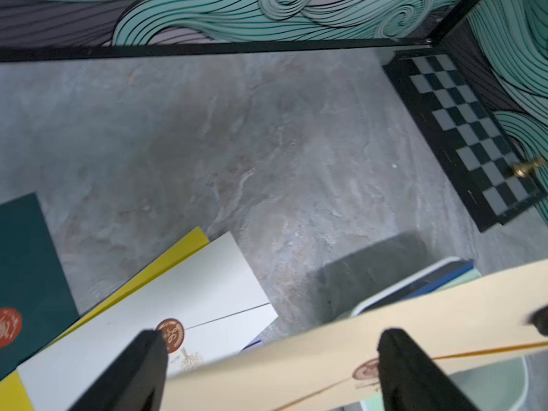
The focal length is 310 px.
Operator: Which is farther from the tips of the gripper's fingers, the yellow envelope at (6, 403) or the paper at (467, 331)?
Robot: The yellow envelope
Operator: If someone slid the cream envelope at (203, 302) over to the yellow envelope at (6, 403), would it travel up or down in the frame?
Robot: Down
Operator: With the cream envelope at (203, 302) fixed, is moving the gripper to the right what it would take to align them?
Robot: No
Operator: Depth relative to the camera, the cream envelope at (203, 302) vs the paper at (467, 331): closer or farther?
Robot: Farther
